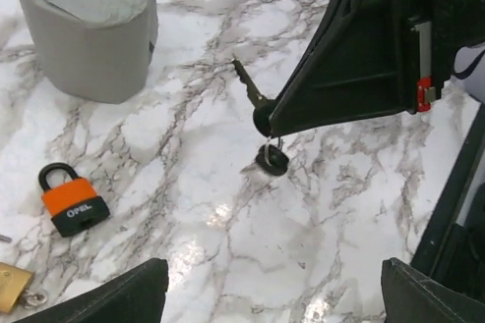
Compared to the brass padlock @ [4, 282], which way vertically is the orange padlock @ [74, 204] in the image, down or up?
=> up
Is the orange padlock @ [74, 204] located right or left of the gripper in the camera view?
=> left
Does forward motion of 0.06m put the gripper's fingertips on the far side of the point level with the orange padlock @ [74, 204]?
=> nope
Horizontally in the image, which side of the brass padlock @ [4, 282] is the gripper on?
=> right
